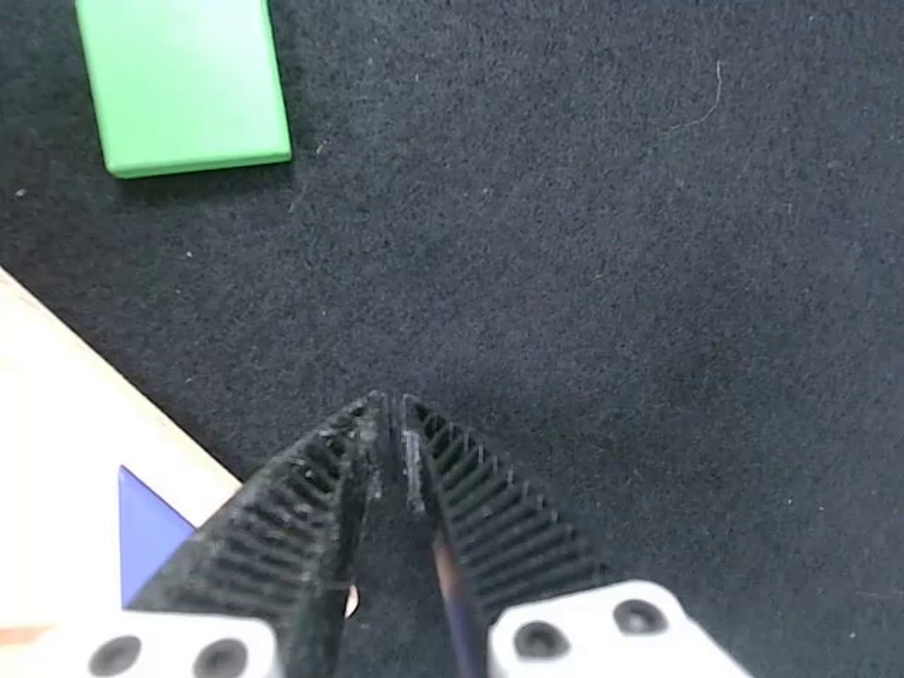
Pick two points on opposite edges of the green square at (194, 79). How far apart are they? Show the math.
Physical span ≈ 3.6 cm
Edge pixels: (90, 91), (279, 71)
Span in pixels = √((279 - 90)² + (91 - 71)²) = 190 px
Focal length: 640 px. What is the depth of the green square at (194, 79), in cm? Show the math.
Distance = focal length · physical span / span in pixels = 640 · 3.6 / 190 = 12.1 cm
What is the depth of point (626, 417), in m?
0.165
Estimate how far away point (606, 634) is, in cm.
7.5
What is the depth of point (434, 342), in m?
0.152
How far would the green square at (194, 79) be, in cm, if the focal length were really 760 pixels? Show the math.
Distance = focal length · physical span / span in pixels = 760 · 3.6 / 190 = 14.4 cm
